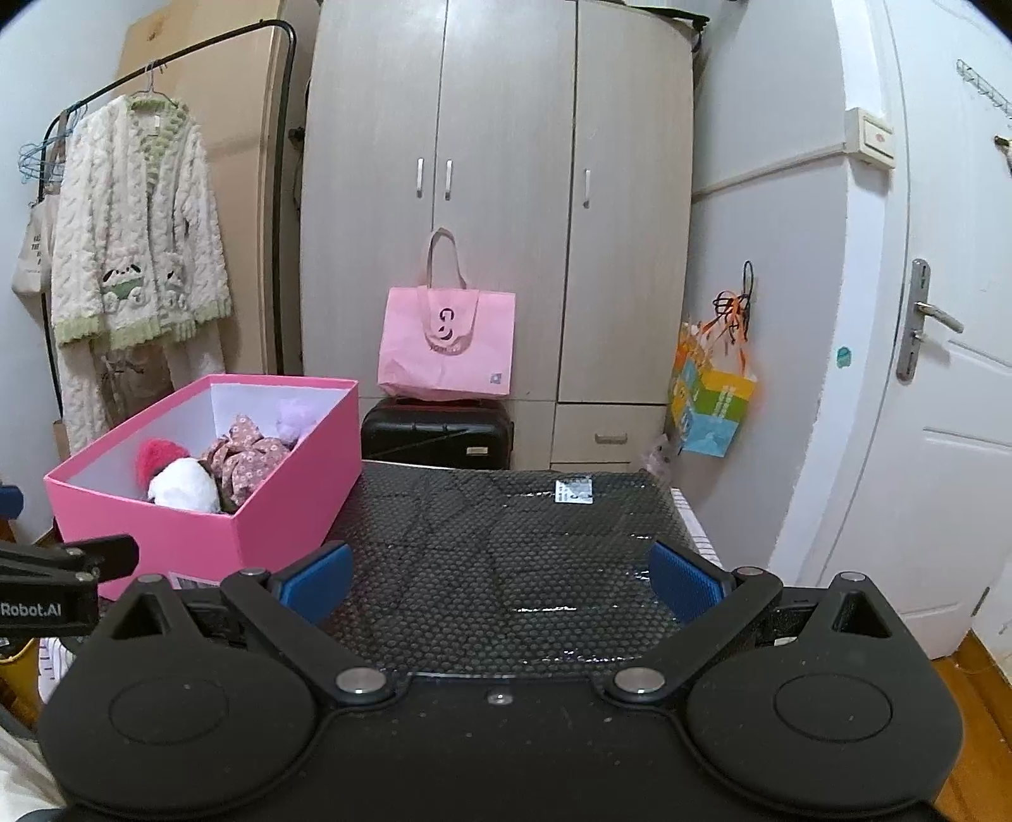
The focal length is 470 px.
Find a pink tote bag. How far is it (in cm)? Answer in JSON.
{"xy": [448, 341], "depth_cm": 110.8}
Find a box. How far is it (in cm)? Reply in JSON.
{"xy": [96, 497], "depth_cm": 23.6}
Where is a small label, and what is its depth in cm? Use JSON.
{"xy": [577, 489], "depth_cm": 51.8}
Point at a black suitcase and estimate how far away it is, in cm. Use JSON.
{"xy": [468, 432], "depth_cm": 108.3}
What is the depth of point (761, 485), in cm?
83.9
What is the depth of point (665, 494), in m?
0.521
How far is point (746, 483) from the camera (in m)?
0.903
